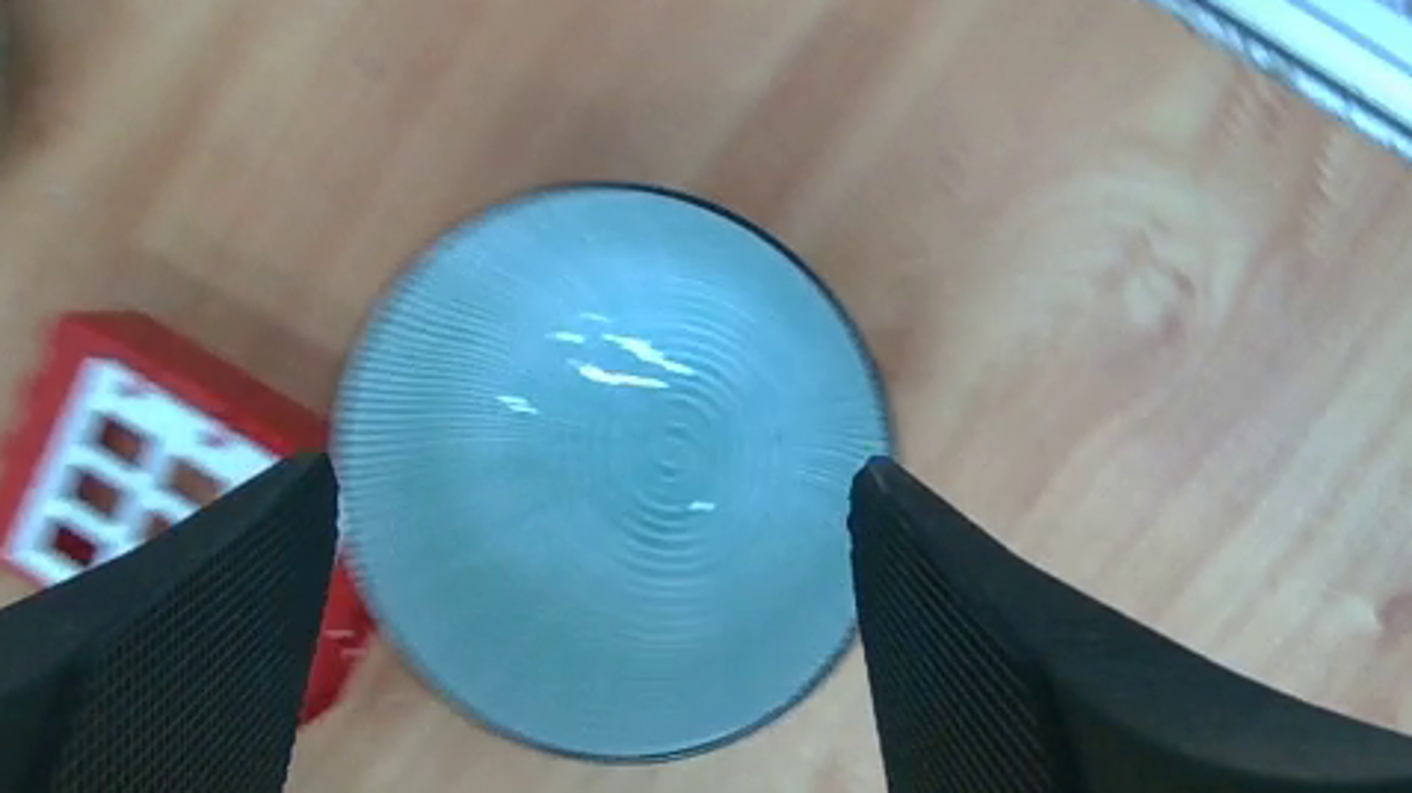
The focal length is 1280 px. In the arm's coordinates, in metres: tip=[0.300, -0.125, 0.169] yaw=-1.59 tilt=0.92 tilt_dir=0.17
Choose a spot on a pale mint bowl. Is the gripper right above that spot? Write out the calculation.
Pale mint bowl: pixel (614, 616)
Going straight down, the gripper lands at: (733, 433)
Offset right in the image: about -0.024 m
Offset up in the image: about -0.036 m
Image right, in the arm's axes = (cos(yaw), sin(yaw)) = (cos(-1.59), sin(-1.59)) = (-0.019, -1.000)
Image up, in the arm's axes = (-sin(yaw), cos(yaw)) = (1.000, -0.019)
Move = offset right * image right + offset up * image up = -0.024 * (-0.019, -1.000) + (-0.036) * (1.000, -0.019) = (-0.036, 0.025) m
Target = tip + move = (0.300, -0.125) + (-0.036, 0.025) = (0.264, -0.100) m
Length of the move = sqrt((-0.036)^2 + 0.025^2) = 0.044 m
Lined up (within 0.02 m)? 0.044 >= 0.02, so no
